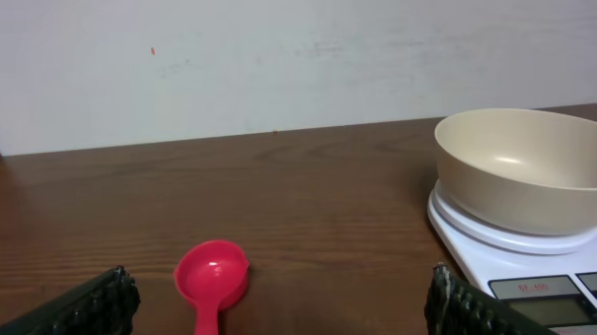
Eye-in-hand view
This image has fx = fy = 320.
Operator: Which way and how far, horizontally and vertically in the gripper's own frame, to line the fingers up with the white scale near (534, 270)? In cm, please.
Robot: Right by 21 centimeters and down by 11 centimeters
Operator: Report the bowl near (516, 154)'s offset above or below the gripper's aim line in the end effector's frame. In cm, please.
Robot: Down by 6 centimeters
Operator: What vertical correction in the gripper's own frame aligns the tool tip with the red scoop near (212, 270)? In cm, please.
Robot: Down by 15 centimeters
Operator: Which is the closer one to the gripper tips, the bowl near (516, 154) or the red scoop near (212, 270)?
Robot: The red scoop
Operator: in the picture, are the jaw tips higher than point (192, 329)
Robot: Yes
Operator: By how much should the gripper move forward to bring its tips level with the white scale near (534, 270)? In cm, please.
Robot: 13 centimeters
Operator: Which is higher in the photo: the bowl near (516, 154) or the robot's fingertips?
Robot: The bowl near (516, 154)
